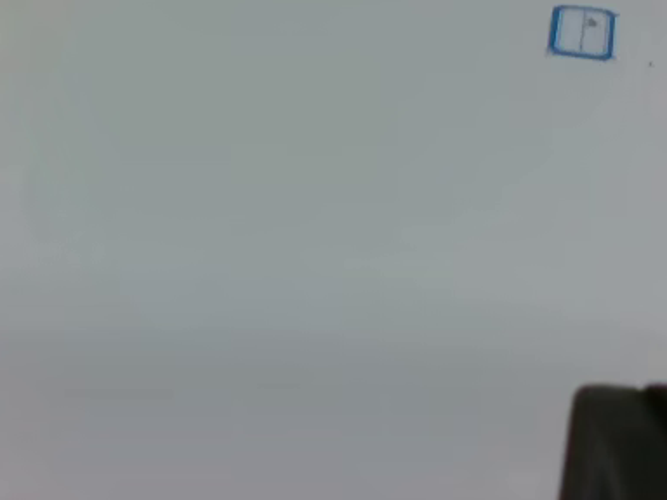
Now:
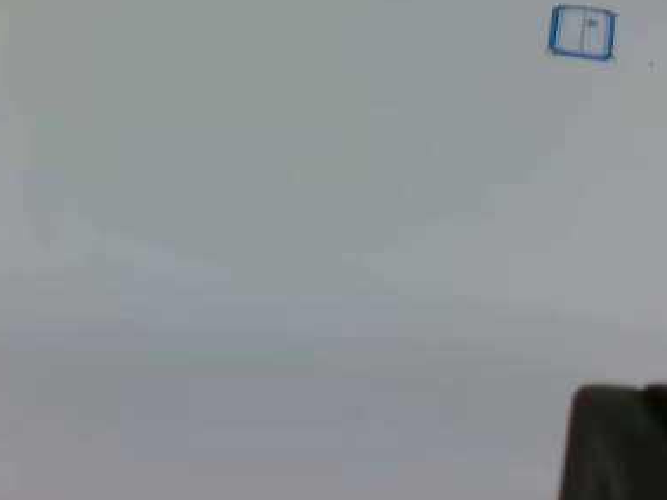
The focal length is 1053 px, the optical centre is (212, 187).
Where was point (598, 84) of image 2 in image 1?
[598, 84]
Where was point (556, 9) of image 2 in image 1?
[556, 9]
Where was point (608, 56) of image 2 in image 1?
[609, 56]
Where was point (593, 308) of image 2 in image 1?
[594, 308]
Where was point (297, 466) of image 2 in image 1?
[299, 467]
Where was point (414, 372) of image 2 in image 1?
[415, 373]
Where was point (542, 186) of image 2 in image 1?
[543, 187]
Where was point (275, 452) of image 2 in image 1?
[277, 453]
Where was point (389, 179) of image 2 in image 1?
[390, 180]
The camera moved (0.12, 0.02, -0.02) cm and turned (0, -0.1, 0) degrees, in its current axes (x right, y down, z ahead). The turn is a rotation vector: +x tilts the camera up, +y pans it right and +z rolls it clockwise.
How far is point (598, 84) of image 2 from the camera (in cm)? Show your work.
Same point in image 1: (598, 84)
Lens distortion: small
With the camera's turn undone = (598, 84) rotated by (0, 0.1, 0) degrees = (600, 84)
Disparity in x = 600 − 598 = 2 px, too small to triangulate
Depth ≈ 42.1 cm
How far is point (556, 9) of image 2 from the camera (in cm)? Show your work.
Same point in image 1: (556, 9)
Lens distortion: small
With the camera's turn undone = (556, 9) rotated by (0, 0.1, 0) degrees = (558, 9)
Disparity in x = 558 − 556 = 2 px, too small to triangulate
Depth ≈ 46.1 cm
